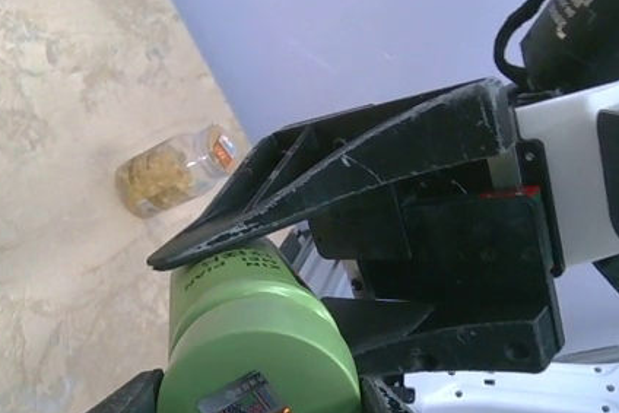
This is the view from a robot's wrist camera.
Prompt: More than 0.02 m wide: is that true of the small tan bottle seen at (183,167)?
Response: Yes

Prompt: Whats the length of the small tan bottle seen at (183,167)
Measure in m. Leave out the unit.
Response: 0.102

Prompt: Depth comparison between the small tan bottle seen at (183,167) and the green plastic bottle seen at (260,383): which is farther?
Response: small tan bottle

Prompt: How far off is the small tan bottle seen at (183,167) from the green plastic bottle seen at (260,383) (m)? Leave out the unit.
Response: 0.333

